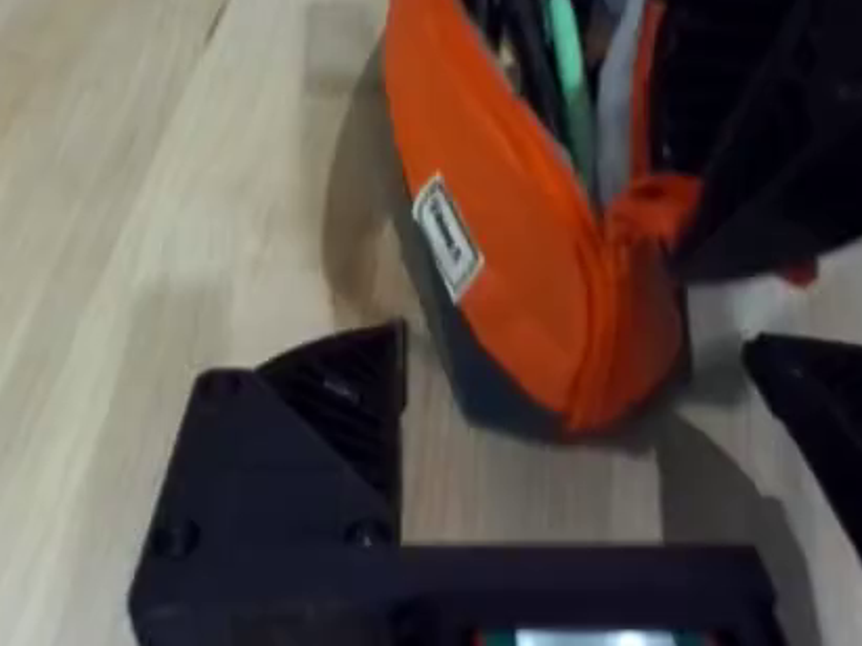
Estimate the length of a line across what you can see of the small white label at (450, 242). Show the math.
Real size ≈ 3.5 cm
Opposite edges: (425, 187), (470, 284)
Size in pixels = √((470 − 425)² + (284 − 187)²) = 107 px
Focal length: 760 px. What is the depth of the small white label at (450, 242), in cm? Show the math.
Distance from the camera = focal length × real size / size in pixels = 760 × 3.5 / 107 = 24.9 cm
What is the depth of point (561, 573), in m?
0.104
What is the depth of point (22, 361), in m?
0.251
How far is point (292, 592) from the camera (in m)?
0.110
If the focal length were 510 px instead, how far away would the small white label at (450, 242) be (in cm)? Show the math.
Distance from the camera = focal length × real size / size in pixels = 510 × 3.5 / 107 = 16.7 cm
